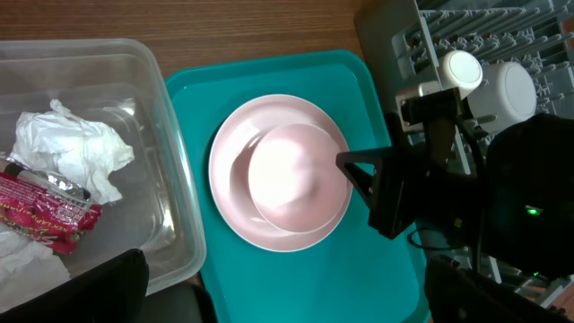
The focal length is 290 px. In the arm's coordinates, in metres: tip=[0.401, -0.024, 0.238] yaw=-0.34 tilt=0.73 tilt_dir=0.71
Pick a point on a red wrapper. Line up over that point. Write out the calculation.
Red wrapper: at (42, 213)
Going straight down, the gripper lands at: (209, 232)
Error right in the picture ≈ -0.122 m
Error up in the picture ≈ 0.012 m
Picture right, in the arm's axes = (cos(yaw), sin(yaw)) = (cos(-0.34), sin(-0.34)) = (0.943, -0.333)
Picture up, in the arm's axes = (-sin(yaw), cos(yaw)) = (0.333, 0.943)
Move = error right × picture right + error up × picture up = -0.122 × (0.943, -0.333) + 0.012 × (0.333, 0.943) = (-0.111, 0.052) m
Goal = tip + move = (0.401, -0.024) + (-0.111, 0.052) = (0.290, 0.028) m
Distance to move = √((-0.111)² + 0.052²) = 0.123 m
Already lined up (within 0.02 m)? 0.123 ≥ 0.02, so no
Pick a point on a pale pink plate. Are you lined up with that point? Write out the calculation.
Pale pink plate: at (298, 180)
Going straight down, the gripper lands at: (209, 232)
Error right in the picture ≈ 0.122 m
Error up in the picture ≈ 0.054 m
Picture right, in the arm's axes = (cos(yaw), sin(yaw)) = (cos(-0.34), sin(-0.34)) = (0.943, -0.333)
Picture up, in the arm's axes = (-sin(yaw), cos(yaw)) = (0.333, 0.943)
Move = error right × picture right + error up × picture up = 0.122 × (0.943, -0.333) + 0.054 × (0.333, 0.943) = (0.133, 0.010) m
Goal = tip + move = (0.401, -0.024) + (0.133, 0.010) = (0.534, -0.014) m
Distance to move = √(0.133² + 0.010²) = 0.133 m
Lined up (within 0.02 m)? 0.133 ≥ 0.02, so no
